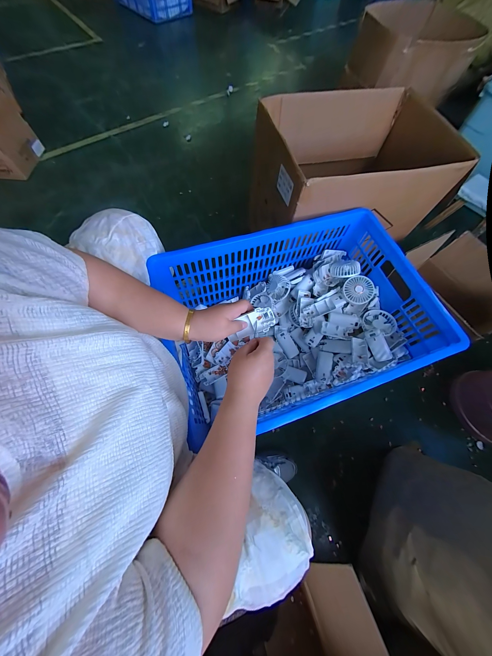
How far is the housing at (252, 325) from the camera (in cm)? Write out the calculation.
Edges: (228, 337), (274, 326)
Physical size ≈ 8.9 cm
Apparent size = √((274 - 228)² + (337 - 326)²) = 47 px
Focal length ≈ 230 px
Distance = focal length × physical size / apparent size = 230 × 8.9 / 47 = 43.6 cm
